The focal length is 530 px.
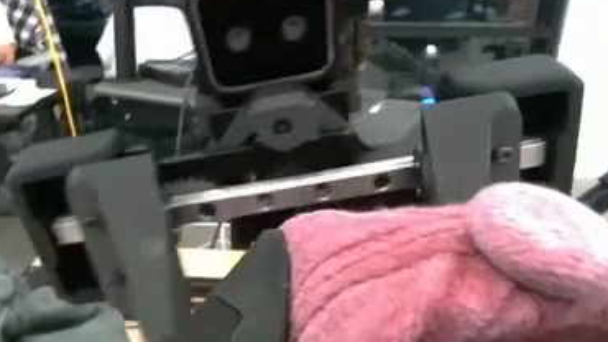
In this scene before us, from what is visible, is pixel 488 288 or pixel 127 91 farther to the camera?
pixel 127 91

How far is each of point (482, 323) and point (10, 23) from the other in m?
3.08

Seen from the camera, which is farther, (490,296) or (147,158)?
(147,158)

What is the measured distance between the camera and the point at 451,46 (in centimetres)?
358.0

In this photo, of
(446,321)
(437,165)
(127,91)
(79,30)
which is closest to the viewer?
(446,321)

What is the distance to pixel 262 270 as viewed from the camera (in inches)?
3.27

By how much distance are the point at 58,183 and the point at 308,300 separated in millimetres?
129

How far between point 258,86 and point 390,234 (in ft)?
0.38

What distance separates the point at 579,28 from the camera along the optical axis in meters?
3.24

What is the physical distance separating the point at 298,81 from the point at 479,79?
6.2 centimetres

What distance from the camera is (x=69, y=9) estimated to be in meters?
3.21

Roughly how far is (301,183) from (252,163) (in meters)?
0.02

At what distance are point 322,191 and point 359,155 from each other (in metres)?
0.02

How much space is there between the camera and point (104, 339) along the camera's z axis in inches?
13.66

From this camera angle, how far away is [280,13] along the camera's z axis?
6.86 inches

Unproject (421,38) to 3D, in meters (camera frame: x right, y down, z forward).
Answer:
(0.759, -0.873, 3.610)

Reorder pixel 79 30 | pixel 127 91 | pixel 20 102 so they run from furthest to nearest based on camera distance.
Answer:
pixel 79 30 → pixel 20 102 → pixel 127 91

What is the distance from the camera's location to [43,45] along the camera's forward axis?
2653mm

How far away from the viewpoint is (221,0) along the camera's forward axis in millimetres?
166

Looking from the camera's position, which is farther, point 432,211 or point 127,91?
point 127,91

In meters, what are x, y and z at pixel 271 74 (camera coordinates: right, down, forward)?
(-0.012, -0.034, 0.189)

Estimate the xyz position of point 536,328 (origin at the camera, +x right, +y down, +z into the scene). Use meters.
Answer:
(0.032, 0.022, 0.080)

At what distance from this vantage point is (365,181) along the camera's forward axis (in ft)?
0.62
